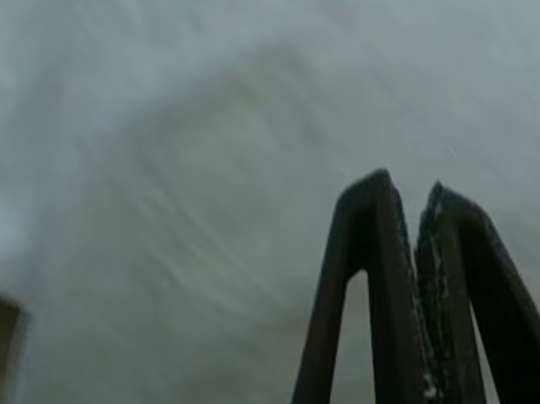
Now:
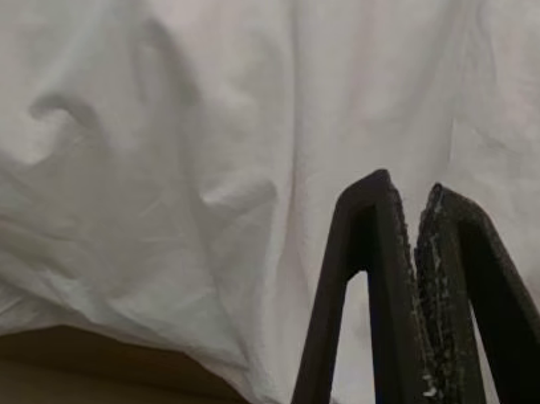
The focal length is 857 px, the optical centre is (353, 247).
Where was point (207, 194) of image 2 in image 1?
out of view
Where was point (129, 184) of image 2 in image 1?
out of view
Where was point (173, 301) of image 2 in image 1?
out of view
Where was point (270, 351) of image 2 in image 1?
out of view
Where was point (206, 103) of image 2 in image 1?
out of view
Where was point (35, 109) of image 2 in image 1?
out of view
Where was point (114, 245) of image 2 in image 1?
out of view
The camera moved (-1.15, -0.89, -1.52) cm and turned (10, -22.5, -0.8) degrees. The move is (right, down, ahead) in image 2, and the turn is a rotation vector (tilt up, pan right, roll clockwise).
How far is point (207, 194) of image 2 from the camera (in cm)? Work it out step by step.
In image 1: out of view, so can't triangulate
Depth ≈ 43.6 cm
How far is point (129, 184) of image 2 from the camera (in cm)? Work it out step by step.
In image 1: out of view, so can't triangulate
Depth ≈ 45.5 cm
